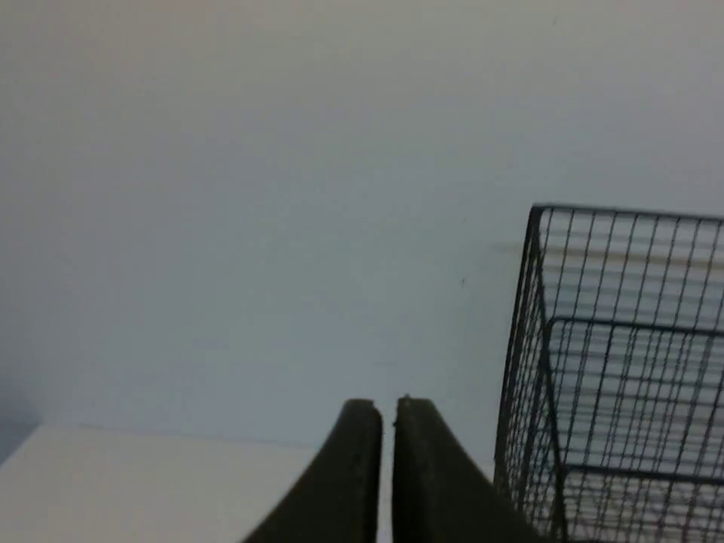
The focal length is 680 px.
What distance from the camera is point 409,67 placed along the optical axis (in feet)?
1.369

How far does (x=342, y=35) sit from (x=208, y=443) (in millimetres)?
340

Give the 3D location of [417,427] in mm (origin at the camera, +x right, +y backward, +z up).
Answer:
(8, -101, -23)

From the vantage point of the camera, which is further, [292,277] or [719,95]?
[292,277]

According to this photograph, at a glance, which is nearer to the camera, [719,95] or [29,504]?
[719,95]

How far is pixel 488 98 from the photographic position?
1.392ft

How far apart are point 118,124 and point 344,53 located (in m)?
0.149

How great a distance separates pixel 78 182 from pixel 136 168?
0.133 feet

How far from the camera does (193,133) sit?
0.436m

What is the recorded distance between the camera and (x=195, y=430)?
55.6cm

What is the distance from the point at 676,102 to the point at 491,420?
266 mm

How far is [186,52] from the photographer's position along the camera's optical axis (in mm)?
414

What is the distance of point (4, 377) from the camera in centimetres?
54.7

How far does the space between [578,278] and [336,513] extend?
42.9 cm

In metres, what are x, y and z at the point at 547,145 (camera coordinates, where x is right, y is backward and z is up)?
(0.119, -0.437, 0.081)

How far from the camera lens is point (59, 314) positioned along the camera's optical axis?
519mm

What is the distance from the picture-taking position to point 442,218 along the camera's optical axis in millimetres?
461

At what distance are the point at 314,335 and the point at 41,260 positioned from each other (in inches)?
7.89

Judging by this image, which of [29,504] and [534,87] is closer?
[534,87]

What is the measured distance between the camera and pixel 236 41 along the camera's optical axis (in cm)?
41.1

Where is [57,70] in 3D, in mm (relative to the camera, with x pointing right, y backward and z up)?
(-185, -422, 122)
